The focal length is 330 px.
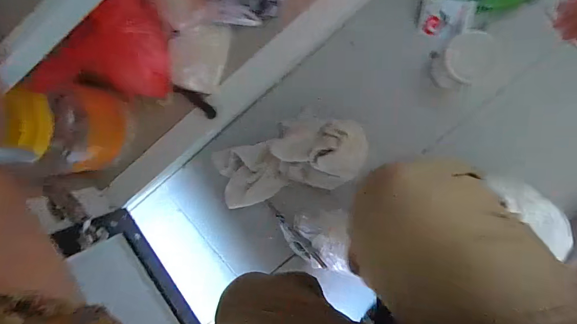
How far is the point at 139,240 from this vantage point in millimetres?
640

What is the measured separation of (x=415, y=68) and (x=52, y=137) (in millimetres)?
613

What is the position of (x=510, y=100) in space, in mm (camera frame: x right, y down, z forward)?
(404, -112, 595)

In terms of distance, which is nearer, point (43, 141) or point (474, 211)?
point (474, 211)

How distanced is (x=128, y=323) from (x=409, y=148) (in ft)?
1.947

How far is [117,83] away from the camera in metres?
0.545

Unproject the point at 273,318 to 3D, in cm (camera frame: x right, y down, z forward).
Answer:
(-2.1, 22.5, 47.1)

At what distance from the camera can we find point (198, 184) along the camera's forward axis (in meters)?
0.701

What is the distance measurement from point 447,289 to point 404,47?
1.575 feet

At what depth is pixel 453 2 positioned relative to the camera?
606 mm

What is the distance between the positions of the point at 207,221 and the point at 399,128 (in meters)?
0.447

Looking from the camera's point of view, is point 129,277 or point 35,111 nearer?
point 35,111

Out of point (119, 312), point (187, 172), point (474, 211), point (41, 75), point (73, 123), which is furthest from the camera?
point (187, 172)

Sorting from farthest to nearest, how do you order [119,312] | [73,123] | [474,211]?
[119,312]
[73,123]
[474,211]

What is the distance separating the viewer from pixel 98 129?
0.548 meters

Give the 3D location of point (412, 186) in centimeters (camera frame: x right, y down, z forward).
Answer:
(10.5, 2.1, 27.9)

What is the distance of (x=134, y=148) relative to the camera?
2.074 ft

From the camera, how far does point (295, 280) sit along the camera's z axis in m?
0.496

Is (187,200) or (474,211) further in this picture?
(187,200)

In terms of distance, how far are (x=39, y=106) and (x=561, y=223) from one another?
0.822 metres

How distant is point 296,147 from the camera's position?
0.625 meters

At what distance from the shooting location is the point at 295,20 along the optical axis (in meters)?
0.606

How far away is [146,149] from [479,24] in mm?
697
